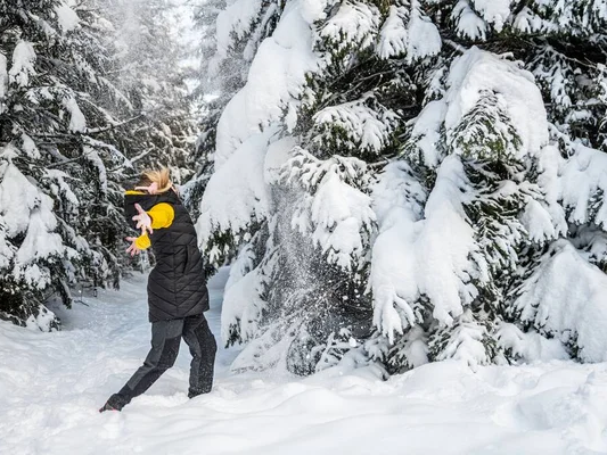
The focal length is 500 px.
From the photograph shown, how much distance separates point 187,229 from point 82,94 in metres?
7.14

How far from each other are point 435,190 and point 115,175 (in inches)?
438

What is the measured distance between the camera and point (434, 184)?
15.4 ft

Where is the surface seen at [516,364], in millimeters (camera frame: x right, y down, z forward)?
(1837, 1183, 4285)

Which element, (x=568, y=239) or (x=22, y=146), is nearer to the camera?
(x=568, y=239)

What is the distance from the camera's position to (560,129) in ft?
15.4

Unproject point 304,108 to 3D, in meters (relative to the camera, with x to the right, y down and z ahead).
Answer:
(0.01, -1.15, 4.82)

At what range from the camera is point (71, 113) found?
28.7ft

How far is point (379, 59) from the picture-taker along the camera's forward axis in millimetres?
4946

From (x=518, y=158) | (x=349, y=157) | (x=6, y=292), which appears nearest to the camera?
(x=518, y=158)

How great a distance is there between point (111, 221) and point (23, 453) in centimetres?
1039

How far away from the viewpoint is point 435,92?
16.0 ft

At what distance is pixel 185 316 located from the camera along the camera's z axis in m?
4.05

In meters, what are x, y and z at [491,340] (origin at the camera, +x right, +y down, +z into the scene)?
(1.60, 0.97, 4.24)

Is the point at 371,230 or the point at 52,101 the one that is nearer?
the point at 371,230

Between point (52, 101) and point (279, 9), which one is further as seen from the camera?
point (52, 101)

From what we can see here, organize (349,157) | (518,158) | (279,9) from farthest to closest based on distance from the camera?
(279,9), (349,157), (518,158)

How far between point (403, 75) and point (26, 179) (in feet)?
19.7

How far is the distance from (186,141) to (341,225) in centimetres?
1959

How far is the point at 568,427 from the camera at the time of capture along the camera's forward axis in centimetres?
256

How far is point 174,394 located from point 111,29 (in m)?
12.3

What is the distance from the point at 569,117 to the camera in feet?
15.4

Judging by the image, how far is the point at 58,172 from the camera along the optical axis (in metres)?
8.89
